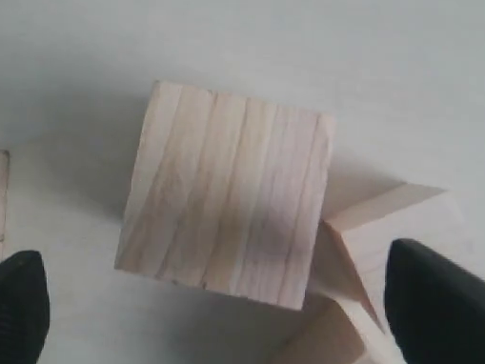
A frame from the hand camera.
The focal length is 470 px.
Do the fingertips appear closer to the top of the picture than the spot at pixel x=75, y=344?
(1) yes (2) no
1

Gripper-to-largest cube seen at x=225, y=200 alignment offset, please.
0.4 centimeters to the right and 0.9 centimeters up.

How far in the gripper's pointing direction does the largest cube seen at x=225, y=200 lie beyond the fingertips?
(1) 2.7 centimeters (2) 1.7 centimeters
1

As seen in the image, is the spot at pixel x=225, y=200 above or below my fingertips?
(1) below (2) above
2

